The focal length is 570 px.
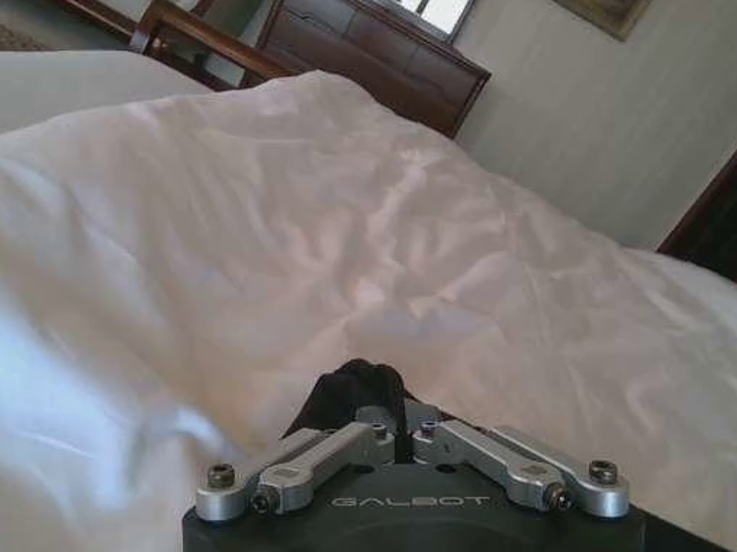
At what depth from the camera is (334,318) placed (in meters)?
0.394

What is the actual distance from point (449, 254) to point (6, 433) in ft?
1.668

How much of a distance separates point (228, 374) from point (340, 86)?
1187 mm

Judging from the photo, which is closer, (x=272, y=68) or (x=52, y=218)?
(x=52, y=218)

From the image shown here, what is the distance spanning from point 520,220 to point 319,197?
1.845ft

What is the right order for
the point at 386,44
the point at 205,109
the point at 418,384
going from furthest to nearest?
the point at 386,44
the point at 205,109
the point at 418,384

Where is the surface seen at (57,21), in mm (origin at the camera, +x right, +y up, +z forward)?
(-1594, 1308, 2915)

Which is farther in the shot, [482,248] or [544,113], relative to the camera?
[544,113]

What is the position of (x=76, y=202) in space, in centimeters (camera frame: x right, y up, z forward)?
(-15.2, 3.8, 29.6)

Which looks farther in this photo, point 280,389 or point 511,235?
point 511,235

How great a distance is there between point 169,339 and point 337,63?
2.850m

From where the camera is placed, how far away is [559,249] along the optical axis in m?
1.028

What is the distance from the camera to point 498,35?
3214 millimetres

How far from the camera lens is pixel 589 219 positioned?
3.544 meters

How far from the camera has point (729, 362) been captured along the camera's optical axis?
0.905 m

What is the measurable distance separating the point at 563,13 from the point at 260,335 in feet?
11.065

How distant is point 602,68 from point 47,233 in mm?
3509

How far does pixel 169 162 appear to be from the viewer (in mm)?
402

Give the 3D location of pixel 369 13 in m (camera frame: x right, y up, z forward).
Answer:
(0.004, 1.287, 2.818)

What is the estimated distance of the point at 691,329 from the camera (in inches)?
38.05

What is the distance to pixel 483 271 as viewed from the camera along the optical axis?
65.5 centimetres

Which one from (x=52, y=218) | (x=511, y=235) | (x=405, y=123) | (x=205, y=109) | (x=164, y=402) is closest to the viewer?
(x=164, y=402)

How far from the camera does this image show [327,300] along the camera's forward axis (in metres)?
0.410
